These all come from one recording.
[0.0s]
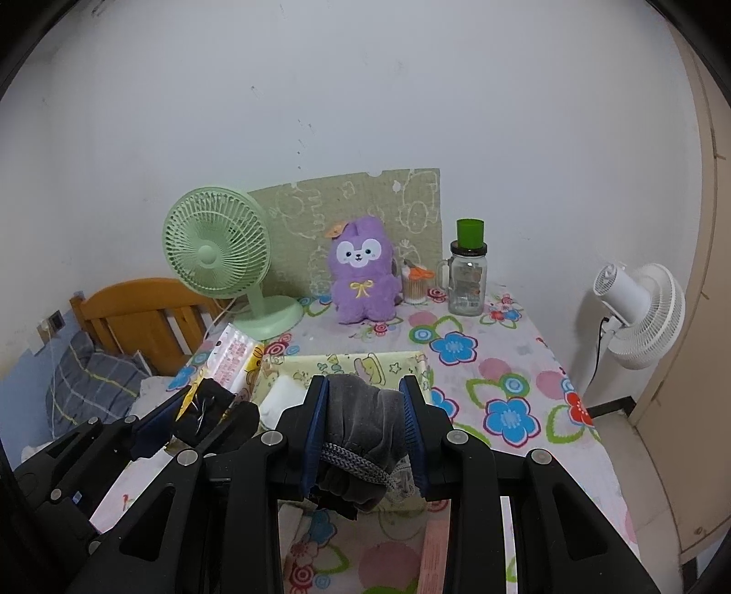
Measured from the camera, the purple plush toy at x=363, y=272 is 54.0 cm away.
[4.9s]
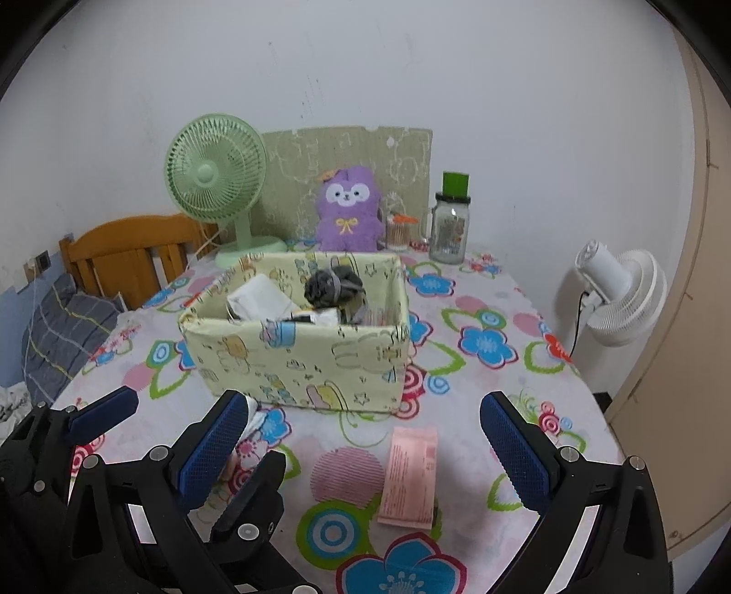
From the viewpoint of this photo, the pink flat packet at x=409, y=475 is 18.7 cm away.
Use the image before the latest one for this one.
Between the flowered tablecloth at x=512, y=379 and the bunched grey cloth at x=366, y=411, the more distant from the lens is the flowered tablecloth.
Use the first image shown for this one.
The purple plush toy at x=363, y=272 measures 12.6 cm across.
